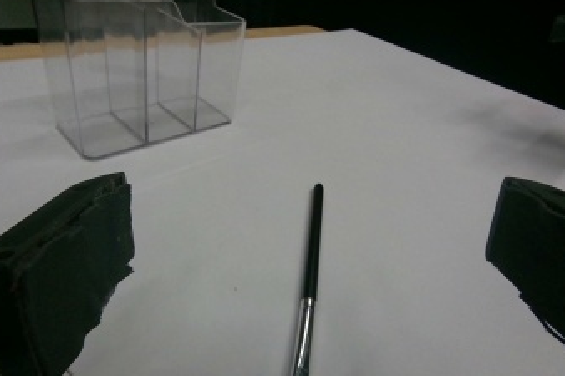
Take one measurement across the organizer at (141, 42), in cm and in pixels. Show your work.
Real size ≈ 13.0 cm
Opposite edges: (45, 66), (238, 66)
Size in the image = 238 - 45 = 193 px
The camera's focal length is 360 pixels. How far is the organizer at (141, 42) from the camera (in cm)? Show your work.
Distance from the camera = focal length * real size / size in the image = 360 * 13.0 / 193 = 24.2 cm
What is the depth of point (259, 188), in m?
0.251
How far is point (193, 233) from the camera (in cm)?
20.5
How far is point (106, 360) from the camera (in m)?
0.142
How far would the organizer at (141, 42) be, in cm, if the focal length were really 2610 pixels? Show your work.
Distance from the camera = focal length * real size / size in the image = 2610 * 13.0 / 193 = 175.8 cm
